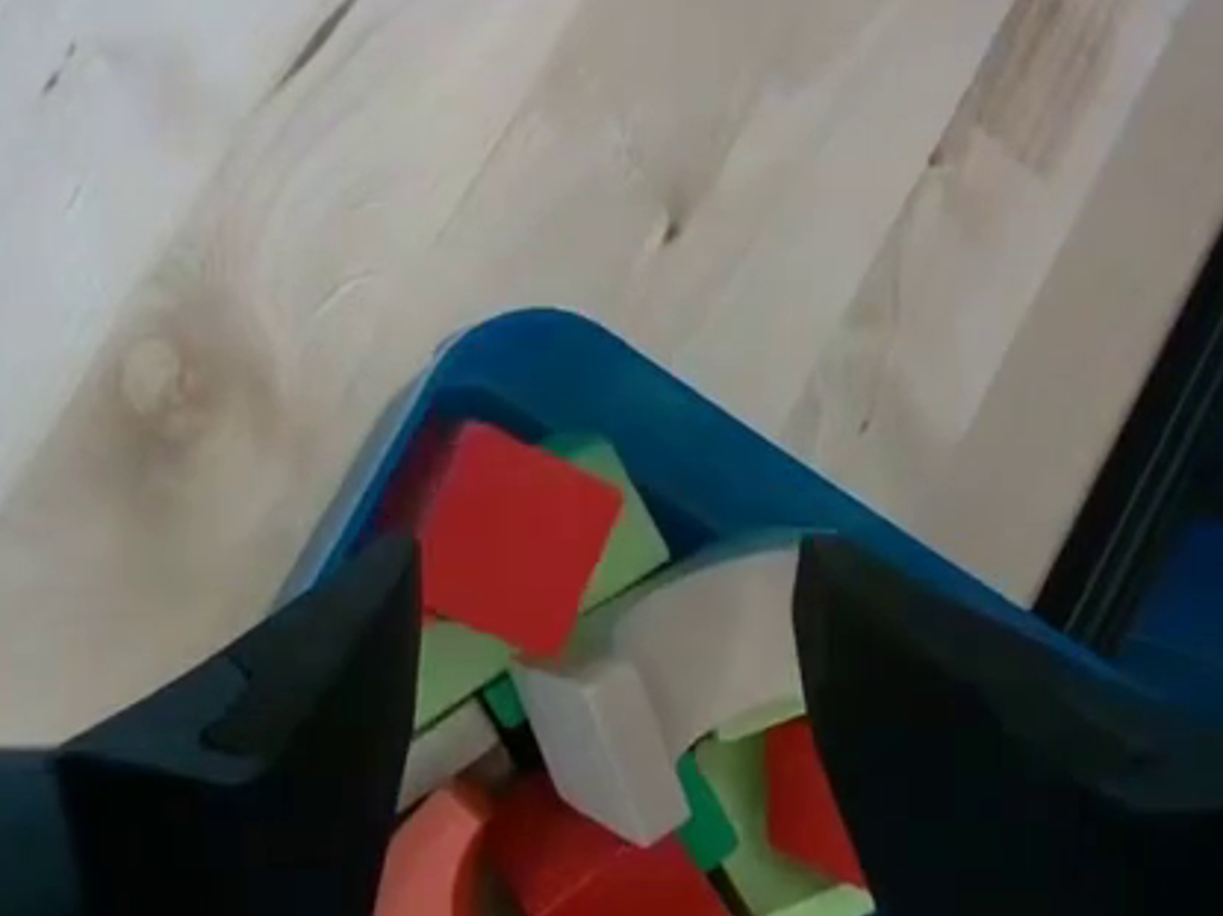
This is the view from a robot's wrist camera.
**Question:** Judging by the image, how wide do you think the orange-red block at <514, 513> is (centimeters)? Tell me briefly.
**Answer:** The width across the orange-red block at <514, 513> works out to 3.5cm.

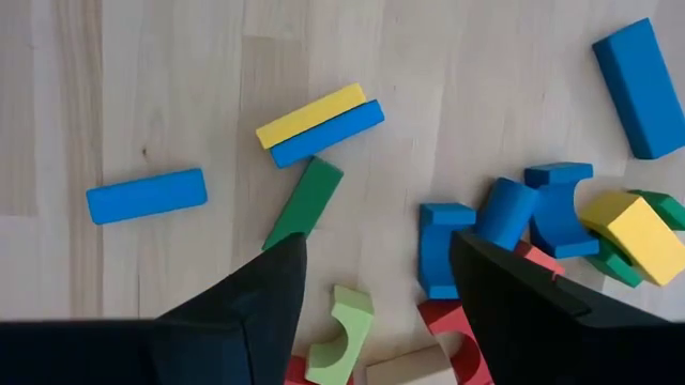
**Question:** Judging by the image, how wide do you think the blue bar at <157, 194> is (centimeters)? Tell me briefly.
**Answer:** The width across the blue bar at <157, 194> works out to 2.4cm.

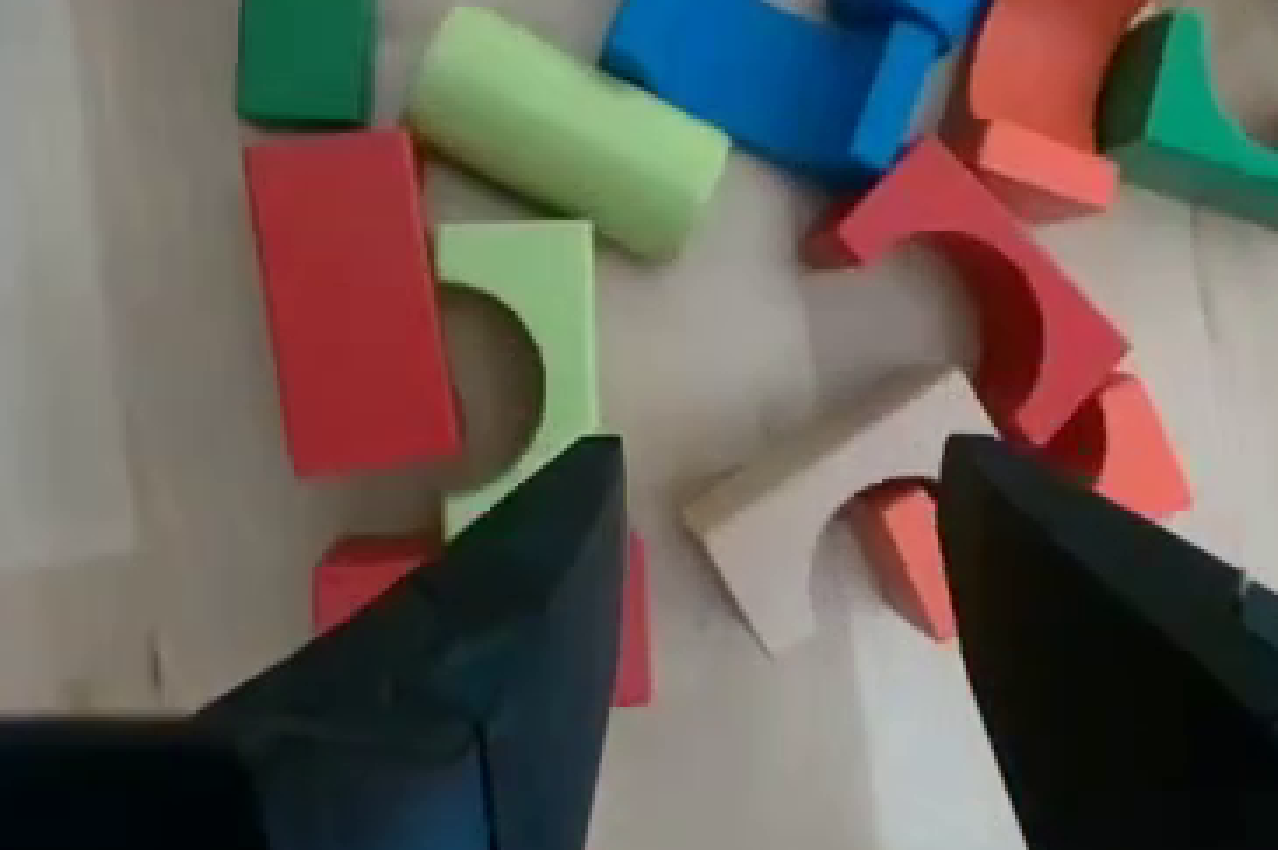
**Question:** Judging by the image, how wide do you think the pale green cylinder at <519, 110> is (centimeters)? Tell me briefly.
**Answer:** The width across the pale green cylinder at <519, 110> works out to 2.8cm.

